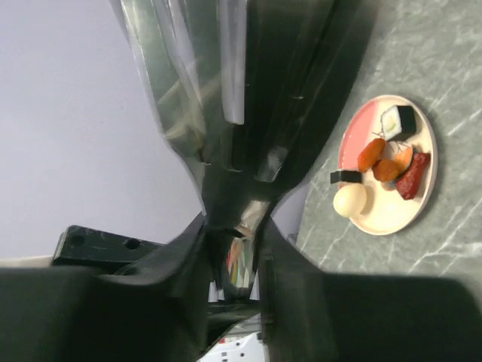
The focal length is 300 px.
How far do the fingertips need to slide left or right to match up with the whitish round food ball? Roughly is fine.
Right 17 cm.
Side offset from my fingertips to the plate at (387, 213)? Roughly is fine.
Right 21 cm.
